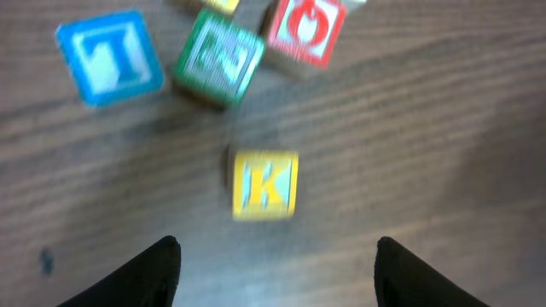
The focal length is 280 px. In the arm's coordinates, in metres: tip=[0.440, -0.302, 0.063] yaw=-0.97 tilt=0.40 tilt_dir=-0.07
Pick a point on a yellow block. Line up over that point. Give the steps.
Yellow block: pixel (264, 169)
Spot straight below the gripper: (252, 217)
Offset right in the picture ≈ 0.005 m
Offset up in the picture ≈ 0.022 m
Picture right, in the arm's axes = (cos(yaw), sin(yaw)) = (cos(-0.97), sin(-0.97)) = (0.565, -0.825)
Picture up, in the arm's axes = (-sin(yaw), cos(yaw)) = (0.825, 0.565)
Move = offset right × picture right + offset up × picture up = 0.005 × (0.565, -0.825) + 0.022 × (0.825, 0.565) = (0.021, 0.008) m
Goal = tip + move = (0.440, -0.302) + (0.021, 0.008) = (0.461, -0.294) m
Length of the move = √(0.021² + 0.008²) = 0.022 m
Already lined up (within 0.02 m)? 0.022 ≥ 0.02, so no
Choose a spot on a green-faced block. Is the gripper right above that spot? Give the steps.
Green-faced block: pixel (224, 49)
Spot straight below the gripper: (252, 217)
Offset right in the picture ≈ -0.012 m
Offset up in the picture ≈ 0.073 m
Picture right, in the arm's axes = (cos(yaw), sin(yaw)) = (cos(-0.97), sin(-0.97)) = (0.565, -0.825)
Picture up, in the arm's axes = (-sin(yaw), cos(yaw)) = (0.825, 0.565)
Move = offset right × picture right + offset up × picture up = -0.012 × (0.565, -0.825) + 0.073 × (0.825, 0.565) = (0.053, 0.051) m
Goal = tip + move = (0.440, -0.302) + (0.053, 0.051) = (0.493, -0.251) m
Length of the move = √(0.053² + 0.051²) = 0.074 m
Lined up (within 0.02 m)? 0.074 ≥ 0.02, so no
